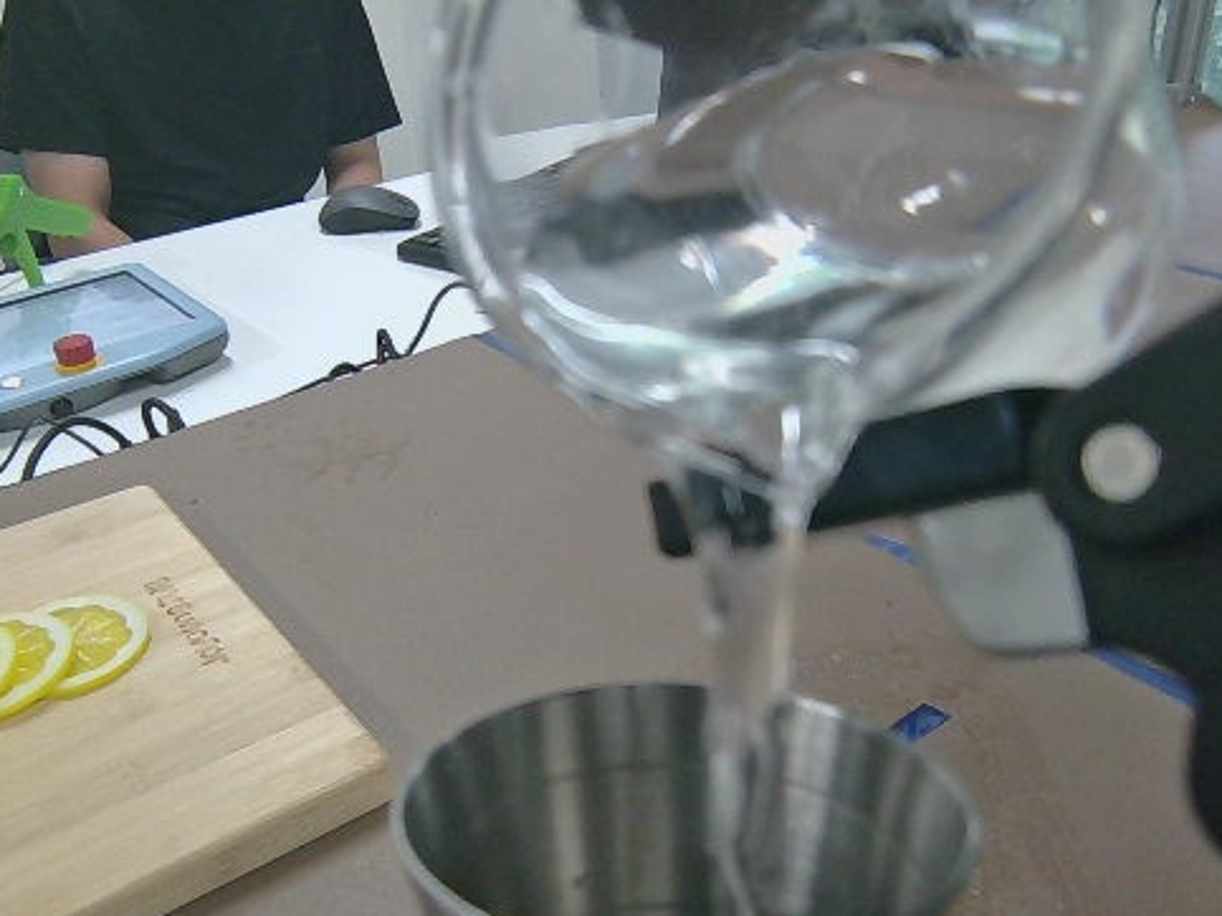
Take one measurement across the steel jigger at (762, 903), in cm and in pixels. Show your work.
Physical size ~ 7.3 cm
Opposite edges: (423, 903), (950, 903)
Size in the image = 950 - 423 = 527 px
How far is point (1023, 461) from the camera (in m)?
0.09
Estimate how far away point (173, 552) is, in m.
0.49
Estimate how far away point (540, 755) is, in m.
0.21
